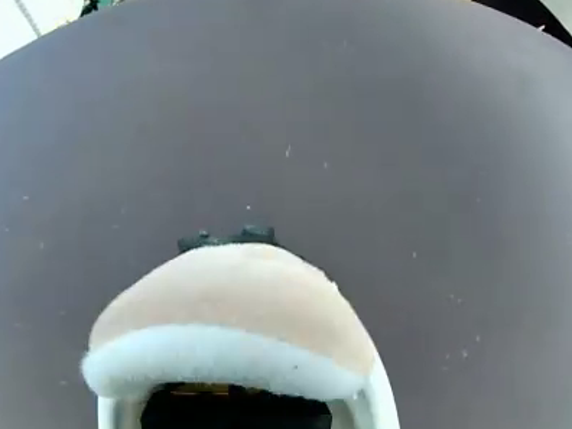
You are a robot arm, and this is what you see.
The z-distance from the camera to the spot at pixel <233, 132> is 185 mm.
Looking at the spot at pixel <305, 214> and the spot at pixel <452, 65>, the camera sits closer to the spot at pixel <305, 214>.
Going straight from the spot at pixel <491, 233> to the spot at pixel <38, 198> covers 315 mm.
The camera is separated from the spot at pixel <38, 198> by 162 mm.
